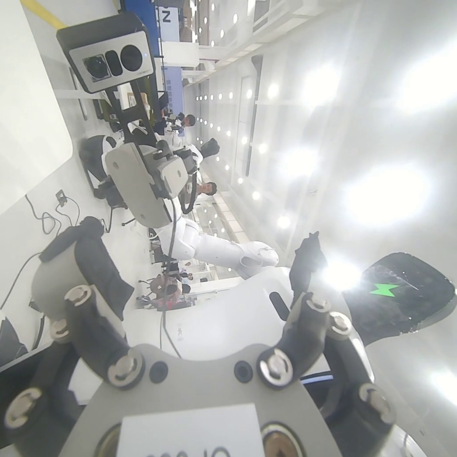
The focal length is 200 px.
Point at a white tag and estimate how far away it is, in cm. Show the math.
Pixel: (224, 436)
Edge pixels: (120, 434), (260, 434)
Apparent size = 260 - 120 = 140 px
Real size: about 3.3 cm
Distance = focal length * real size / apparent size = 200 * 3.3 / 140 = 4.7 cm
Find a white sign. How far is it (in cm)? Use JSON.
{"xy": [167, 16], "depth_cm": 486.6}
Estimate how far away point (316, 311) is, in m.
0.076
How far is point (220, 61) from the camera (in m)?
6.334
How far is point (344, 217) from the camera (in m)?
4.000
